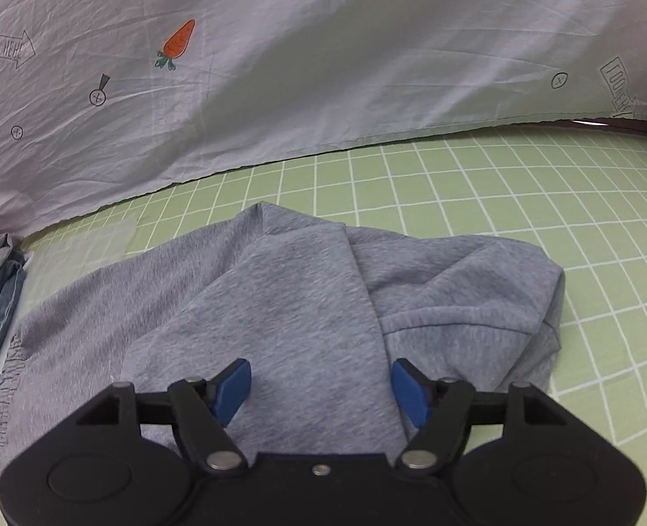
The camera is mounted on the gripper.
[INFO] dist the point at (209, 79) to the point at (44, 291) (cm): 35.3
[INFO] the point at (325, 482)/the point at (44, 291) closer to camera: point at (325, 482)
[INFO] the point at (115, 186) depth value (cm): 42.4
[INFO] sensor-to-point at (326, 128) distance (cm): 37.0
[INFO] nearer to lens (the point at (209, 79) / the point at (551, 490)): point at (551, 490)
